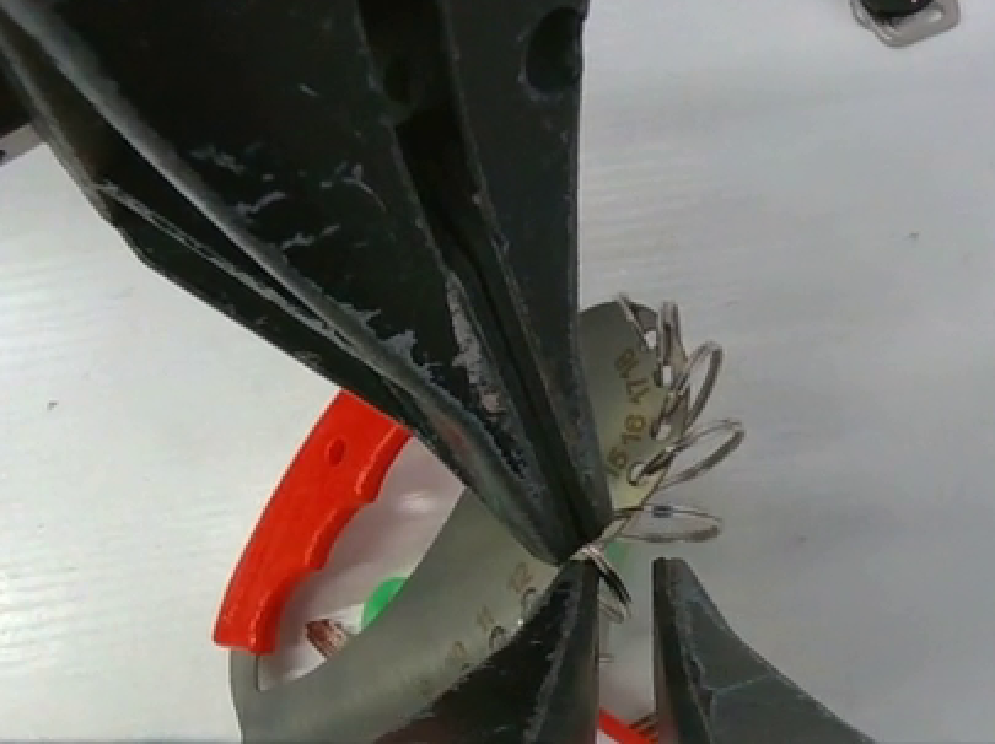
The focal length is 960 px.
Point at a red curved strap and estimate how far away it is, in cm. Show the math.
Pixel: (335, 475)
Opposite edges: (266, 507), (331, 547)
Size in pixels = √((331 - 266)² + (547 - 507)²) = 76 px
Physical size ≈ 2.0 cm
Depth = focal length × physical size / size in pixels = 960 × 2.0 / 76 = 25.3 cm
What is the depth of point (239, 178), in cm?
7.3
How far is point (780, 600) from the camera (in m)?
0.222
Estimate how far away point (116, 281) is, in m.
0.266
